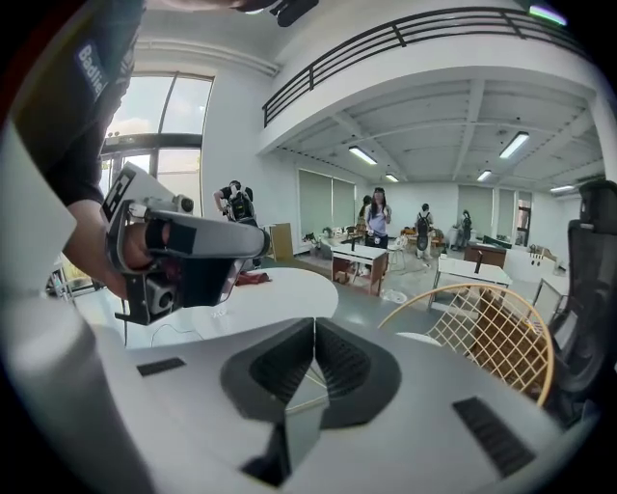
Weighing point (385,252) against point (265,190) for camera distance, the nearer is point (385,252).
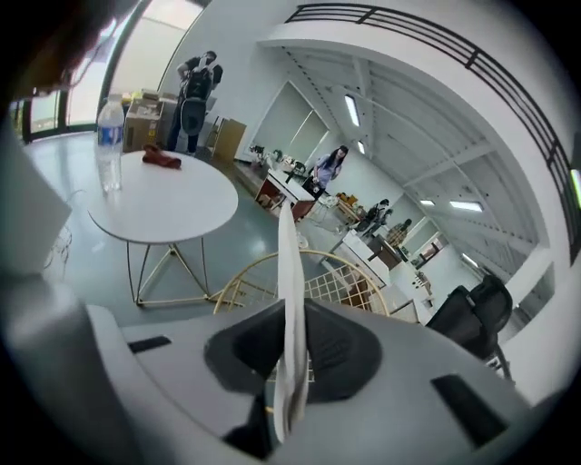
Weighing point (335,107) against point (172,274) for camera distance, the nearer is point (172,274).
